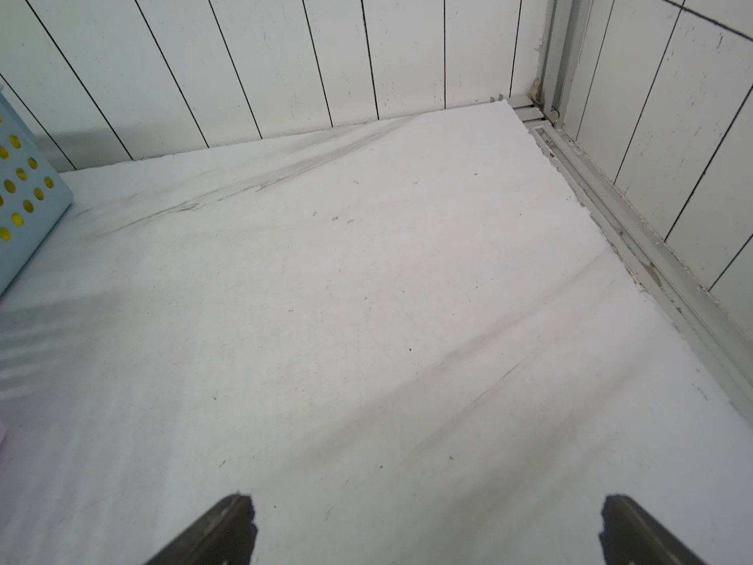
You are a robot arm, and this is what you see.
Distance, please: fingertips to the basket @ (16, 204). 35.8 cm
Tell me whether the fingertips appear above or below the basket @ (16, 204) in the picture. below
